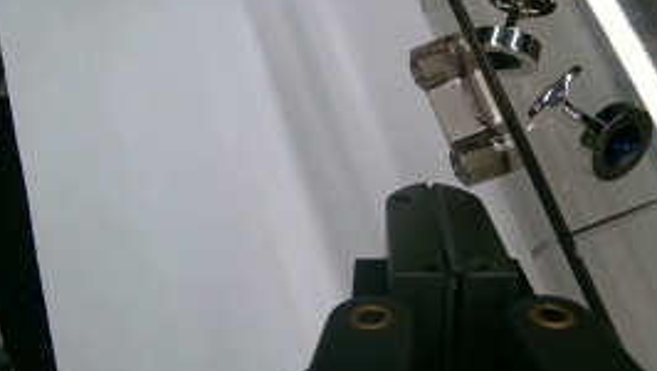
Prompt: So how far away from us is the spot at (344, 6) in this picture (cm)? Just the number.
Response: 22.5

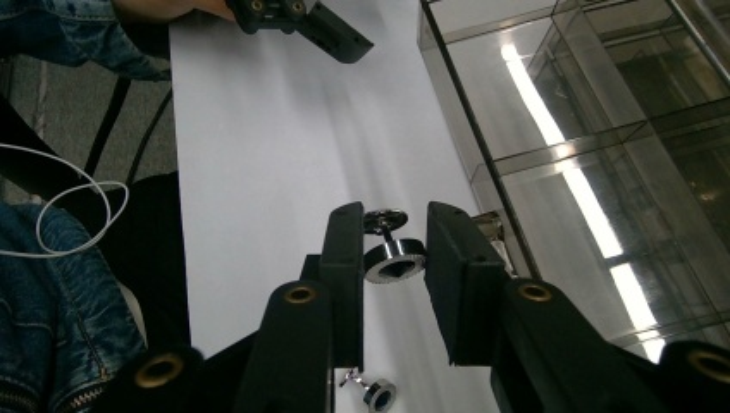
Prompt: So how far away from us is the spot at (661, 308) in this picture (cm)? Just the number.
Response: 19.7

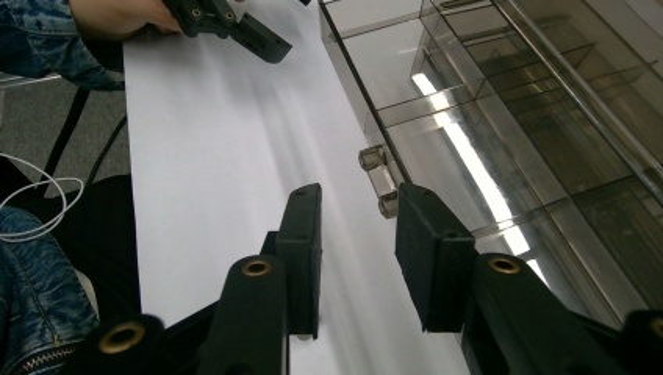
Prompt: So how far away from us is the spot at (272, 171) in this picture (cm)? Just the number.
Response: 24.8

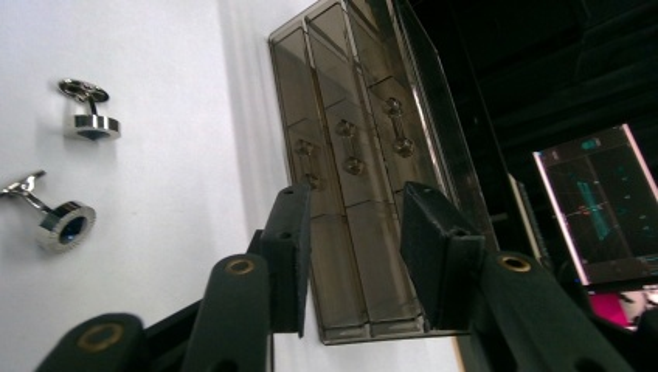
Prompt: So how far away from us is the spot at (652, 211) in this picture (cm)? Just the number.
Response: 130.3

